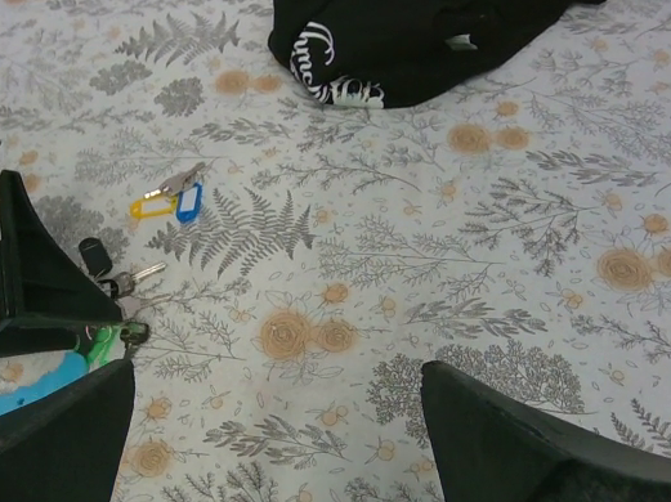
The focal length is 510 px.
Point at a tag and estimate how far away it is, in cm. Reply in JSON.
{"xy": [189, 201], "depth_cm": 48.5}
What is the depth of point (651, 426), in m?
0.349
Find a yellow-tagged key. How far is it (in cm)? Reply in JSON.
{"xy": [159, 206], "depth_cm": 48.9}
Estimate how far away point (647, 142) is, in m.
0.454
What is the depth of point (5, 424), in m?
0.095
